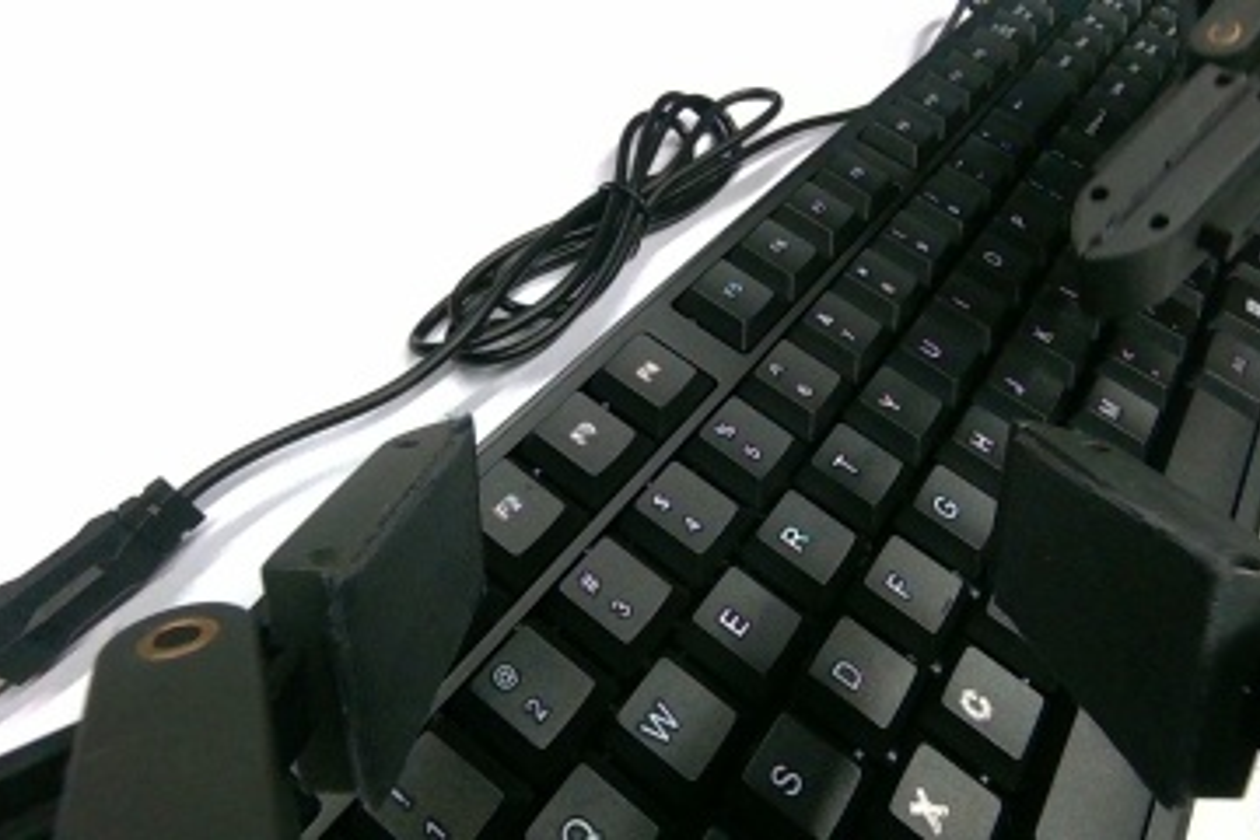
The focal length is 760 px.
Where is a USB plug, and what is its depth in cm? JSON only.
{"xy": [36, 614], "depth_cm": 11.7}
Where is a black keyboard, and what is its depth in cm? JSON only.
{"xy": [750, 673], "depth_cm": 11.7}
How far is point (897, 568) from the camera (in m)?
0.130
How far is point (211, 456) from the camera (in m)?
0.146
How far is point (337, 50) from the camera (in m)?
0.229
